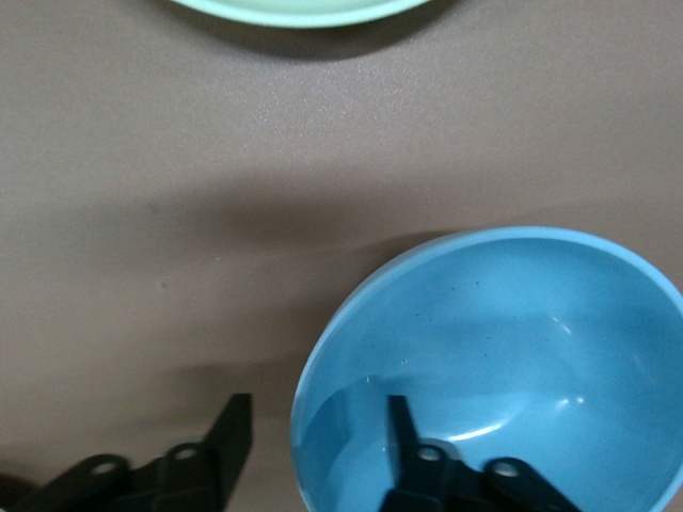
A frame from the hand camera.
1. Where along the depth axis is pixel [36, 251], counting from the camera in inches? Reply in plain English.
Looks like 6.3 in.
2. Depth of pixel [445, 278] from the viewer in inches? Reply in plain English.
6.3 in from the camera.
3. which is deeper pixel [350, 93] or pixel [222, 398]
Reply in plain English.
Pixel [222, 398] is the farther one.
